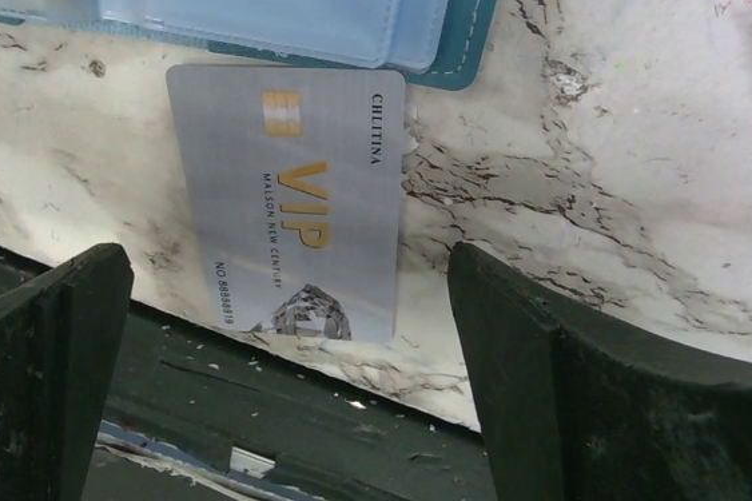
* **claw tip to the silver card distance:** 1.6 cm
